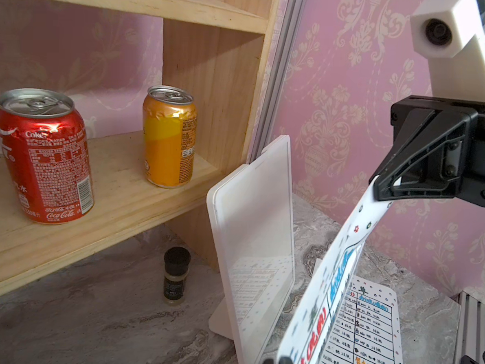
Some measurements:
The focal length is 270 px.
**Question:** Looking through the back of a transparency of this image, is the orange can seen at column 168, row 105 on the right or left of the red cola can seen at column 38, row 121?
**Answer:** left

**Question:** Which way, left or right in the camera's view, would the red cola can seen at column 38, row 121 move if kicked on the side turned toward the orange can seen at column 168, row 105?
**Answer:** left

